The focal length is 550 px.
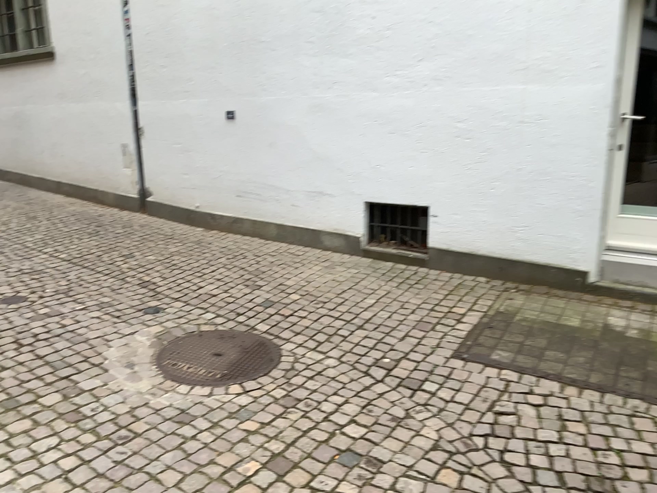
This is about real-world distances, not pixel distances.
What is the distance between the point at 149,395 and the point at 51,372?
0.59 meters

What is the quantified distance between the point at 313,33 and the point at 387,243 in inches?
77.1

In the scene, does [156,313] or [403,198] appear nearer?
[156,313]

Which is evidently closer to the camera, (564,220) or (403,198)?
(564,220)

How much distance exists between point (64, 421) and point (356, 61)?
3.47 metres

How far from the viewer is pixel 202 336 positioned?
3510 millimetres

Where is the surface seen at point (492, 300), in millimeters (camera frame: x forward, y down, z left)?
(3912, 384, -1216)

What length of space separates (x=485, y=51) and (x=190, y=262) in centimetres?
298

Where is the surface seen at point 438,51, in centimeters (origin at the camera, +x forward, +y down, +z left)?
(419, -150, -89)

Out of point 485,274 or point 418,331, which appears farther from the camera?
point 485,274

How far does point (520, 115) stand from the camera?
13.0 feet

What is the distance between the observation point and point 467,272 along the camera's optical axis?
14.5ft

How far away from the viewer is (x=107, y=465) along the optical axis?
2211mm

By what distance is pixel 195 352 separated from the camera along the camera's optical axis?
3287 mm

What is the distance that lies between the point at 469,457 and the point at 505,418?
1.21 ft

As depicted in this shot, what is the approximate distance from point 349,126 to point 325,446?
10.0 feet

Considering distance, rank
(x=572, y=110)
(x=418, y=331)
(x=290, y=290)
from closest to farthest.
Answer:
(x=418, y=331) → (x=572, y=110) → (x=290, y=290)

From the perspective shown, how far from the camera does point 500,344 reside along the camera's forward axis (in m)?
3.31

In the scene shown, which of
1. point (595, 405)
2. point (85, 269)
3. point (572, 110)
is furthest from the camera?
point (85, 269)

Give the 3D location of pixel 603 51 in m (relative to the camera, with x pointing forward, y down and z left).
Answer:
(3.60, -1.29, -1.84)

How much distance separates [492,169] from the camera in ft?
13.6

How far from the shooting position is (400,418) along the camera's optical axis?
2627mm

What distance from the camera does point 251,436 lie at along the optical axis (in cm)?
244
